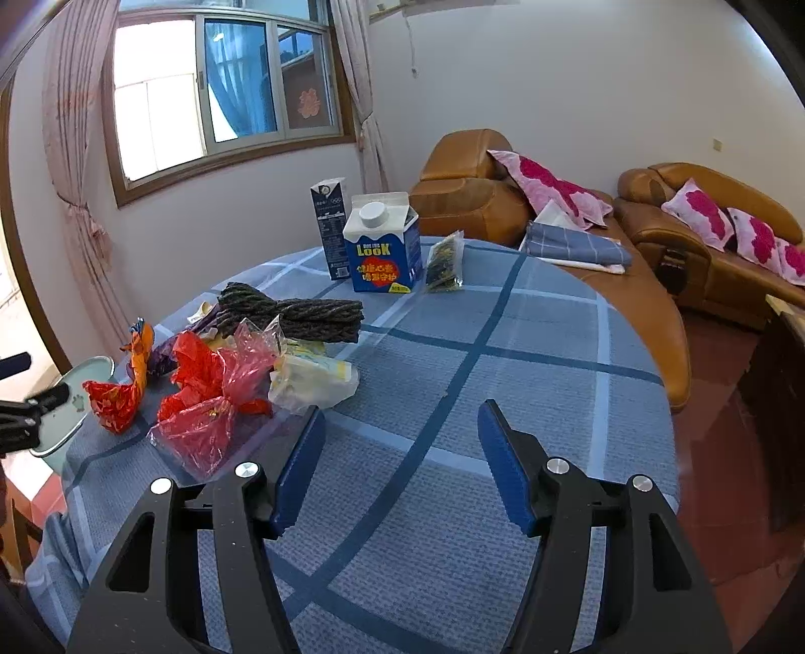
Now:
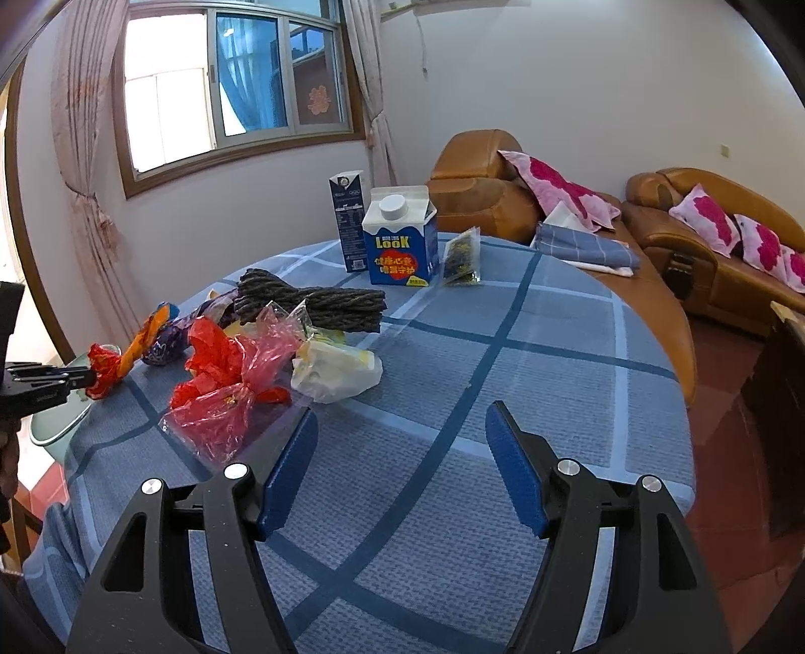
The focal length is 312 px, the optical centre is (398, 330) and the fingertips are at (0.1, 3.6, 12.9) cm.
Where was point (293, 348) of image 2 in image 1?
[269, 362]
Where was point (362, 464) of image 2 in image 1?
[338, 474]
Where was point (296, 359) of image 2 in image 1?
[273, 373]
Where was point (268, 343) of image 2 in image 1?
[246, 357]
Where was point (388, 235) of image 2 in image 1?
[368, 242]
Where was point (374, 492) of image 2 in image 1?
[348, 502]
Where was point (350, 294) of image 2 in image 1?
[327, 305]
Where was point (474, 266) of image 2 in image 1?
[456, 271]
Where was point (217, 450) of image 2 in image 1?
[201, 461]
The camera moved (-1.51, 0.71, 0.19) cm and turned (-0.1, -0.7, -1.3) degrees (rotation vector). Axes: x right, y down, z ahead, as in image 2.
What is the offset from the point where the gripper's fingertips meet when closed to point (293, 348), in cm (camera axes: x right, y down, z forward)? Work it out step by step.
Same point in image 1: (269, 362)
Lens distortion: too large to triangulate
Depth ~ 17.5 cm
Right of the camera ~ -6.1 cm
Down from the camera ~ 1.1 cm
Offset = (right, down, depth) - fingertips = (-6.1, 1.1, 17.5) - (0.1, 3.6, 12.9) = (-6.2, -2.5, 4.6) cm
If I closed now, would that point be between the fingertips? no
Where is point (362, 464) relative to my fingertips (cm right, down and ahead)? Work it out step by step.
Same point in image 1: (338, 474)
Lens distortion: too large to triangulate
Depth ~ 17.1 cm
Right of the camera ~ -2.1 cm
Down from the camera ~ 7.9 cm
Offset = (right, down, depth) - fingertips = (-2.1, 7.9, 17.1) - (0.1, 3.6, 12.9) = (-2.2, 4.3, 4.2) cm
If I closed now, would that point be between the fingertips? no
